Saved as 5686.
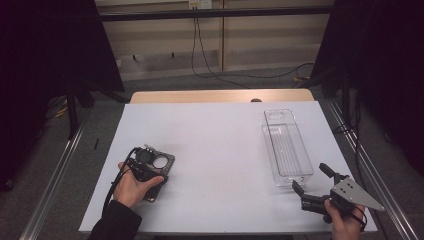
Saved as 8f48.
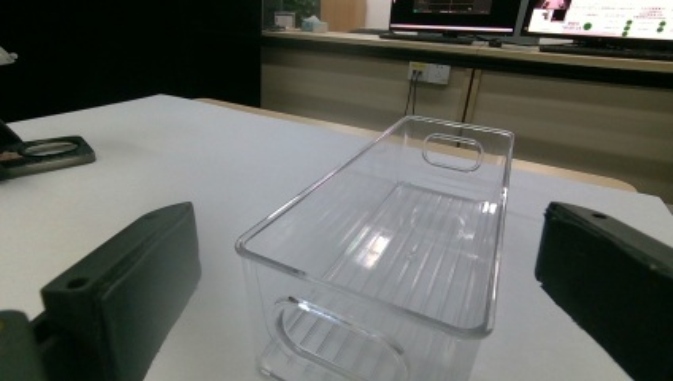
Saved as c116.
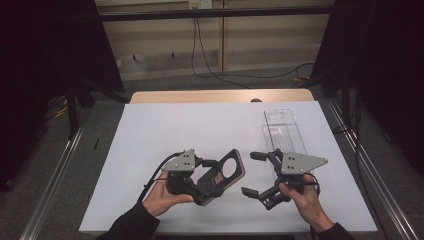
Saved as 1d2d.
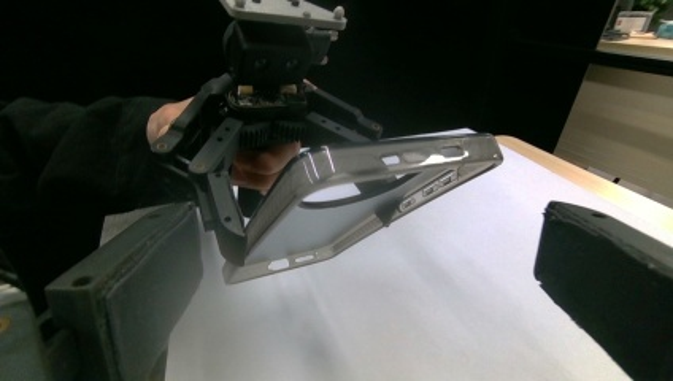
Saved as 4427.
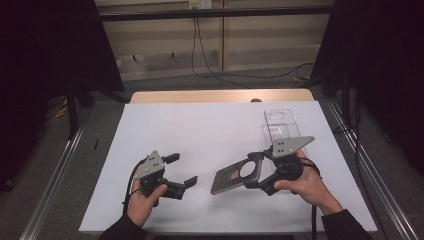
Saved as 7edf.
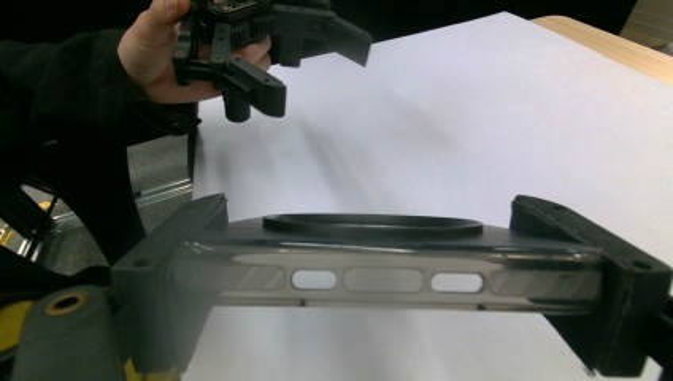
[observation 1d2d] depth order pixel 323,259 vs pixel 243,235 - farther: pixel 323,259
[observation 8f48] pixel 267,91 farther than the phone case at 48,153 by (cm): 146
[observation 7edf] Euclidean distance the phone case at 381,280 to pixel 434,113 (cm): 34
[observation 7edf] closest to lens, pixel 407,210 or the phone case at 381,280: phone case at 381,280
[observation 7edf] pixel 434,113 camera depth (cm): 38
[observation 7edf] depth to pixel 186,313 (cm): 7
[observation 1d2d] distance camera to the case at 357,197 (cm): 15
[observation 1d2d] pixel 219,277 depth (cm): 31
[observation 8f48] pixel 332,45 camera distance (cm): 130
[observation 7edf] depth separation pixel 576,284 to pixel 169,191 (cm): 134
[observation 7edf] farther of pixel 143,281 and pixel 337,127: pixel 337,127
